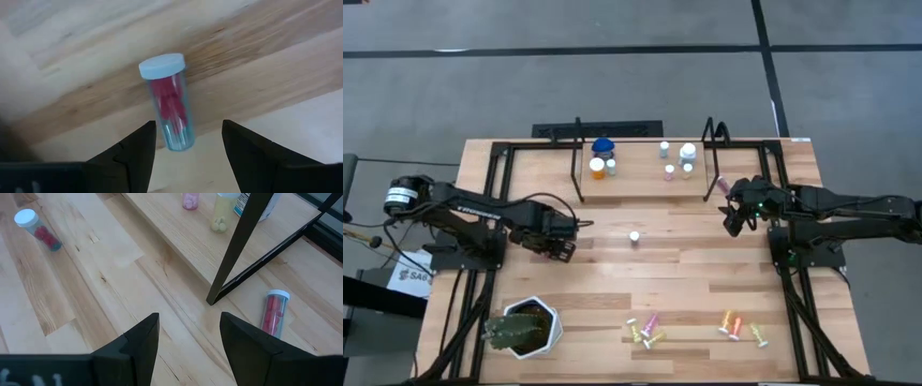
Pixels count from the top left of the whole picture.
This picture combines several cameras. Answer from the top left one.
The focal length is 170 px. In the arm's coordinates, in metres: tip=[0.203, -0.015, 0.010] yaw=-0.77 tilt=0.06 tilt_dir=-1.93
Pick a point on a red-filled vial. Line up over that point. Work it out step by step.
Red-filled vial: pixel (170, 102)
Where the gripper would land: (187, 120)
Gap right in the image ≈ -0.012 m
Gap up in the image ≈ 0.015 m
Image right, in the arm's axes = (cos(yaw), sin(yaw)) = (cos(-0.77), sin(-0.77)) = (0.718, -0.696)
Image up, in the arm's axes = (-sin(yaw), cos(yaw)) = (0.696, 0.718)
Move = gap right · image right + gap up · image up = -0.012 · (0.718, -0.696) + 0.015 · (0.696, 0.718) = (0.002, 0.019) m
New position = tip + move = (0.203, -0.015) + (0.002, 0.019) = (0.205, 0.004) m
Distance to move = √(0.002² + 0.019²) = 0.019 m
Already lined up (within 0.02 m)? 0.019 < 0.02, so yes
